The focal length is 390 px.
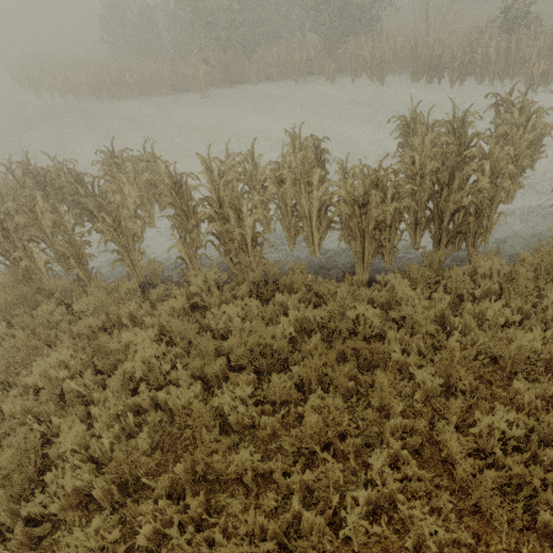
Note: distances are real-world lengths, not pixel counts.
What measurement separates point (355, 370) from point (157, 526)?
9.01 ft

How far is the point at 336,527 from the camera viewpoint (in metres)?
3.80

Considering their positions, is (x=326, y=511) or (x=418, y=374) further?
(x=418, y=374)

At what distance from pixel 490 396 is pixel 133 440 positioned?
438 cm

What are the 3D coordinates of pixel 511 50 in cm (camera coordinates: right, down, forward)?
(946, -899, 1540)

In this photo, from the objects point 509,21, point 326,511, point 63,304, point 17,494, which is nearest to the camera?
point 326,511

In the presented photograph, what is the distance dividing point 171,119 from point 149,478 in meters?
18.3

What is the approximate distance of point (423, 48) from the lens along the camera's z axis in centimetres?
1760

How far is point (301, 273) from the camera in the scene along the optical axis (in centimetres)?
729

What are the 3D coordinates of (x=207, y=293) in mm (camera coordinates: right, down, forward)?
(-1166, 305, 6892)

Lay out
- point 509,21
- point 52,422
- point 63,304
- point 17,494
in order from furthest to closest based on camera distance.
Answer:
point 509,21 > point 63,304 > point 52,422 > point 17,494

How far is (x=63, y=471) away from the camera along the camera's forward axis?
4.71 meters

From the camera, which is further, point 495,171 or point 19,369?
point 495,171

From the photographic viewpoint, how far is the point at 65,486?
14.3 feet

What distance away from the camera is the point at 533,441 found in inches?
149

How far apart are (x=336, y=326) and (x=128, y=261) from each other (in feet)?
14.0

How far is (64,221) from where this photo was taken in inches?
348

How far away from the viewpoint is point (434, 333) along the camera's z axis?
202 inches

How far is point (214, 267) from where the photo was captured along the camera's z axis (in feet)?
22.1

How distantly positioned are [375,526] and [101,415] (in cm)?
373

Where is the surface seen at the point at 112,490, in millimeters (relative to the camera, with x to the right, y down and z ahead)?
(-1823, 2419, 4484)

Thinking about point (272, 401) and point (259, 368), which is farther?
point (259, 368)

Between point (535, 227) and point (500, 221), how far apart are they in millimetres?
650
